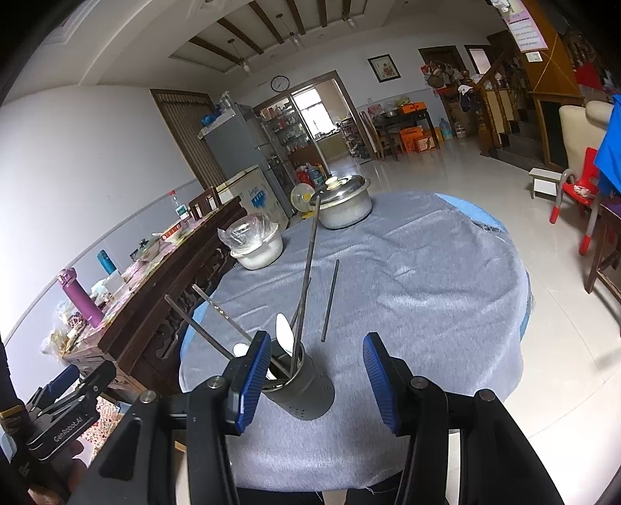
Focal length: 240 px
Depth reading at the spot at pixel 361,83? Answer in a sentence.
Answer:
The z-distance from the camera to the spot at pixel 361,83 is 3.45 m.
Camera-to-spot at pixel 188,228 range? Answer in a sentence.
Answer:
The spot at pixel 188,228 has a depth from the camera of 0.99 m.
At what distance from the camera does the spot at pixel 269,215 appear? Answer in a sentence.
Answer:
The photo places the spot at pixel 269,215 at a depth of 2.46 m.
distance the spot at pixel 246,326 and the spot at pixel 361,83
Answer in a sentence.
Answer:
Going straight from the spot at pixel 246,326 to the spot at pixel 361,83 covers 4.90 m.
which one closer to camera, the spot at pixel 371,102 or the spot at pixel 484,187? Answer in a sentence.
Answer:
Weighing the spot at pixel 371,102 against the spot at pixel 484,187 for camera distance, the nearer is the spot at pixel 484,187.
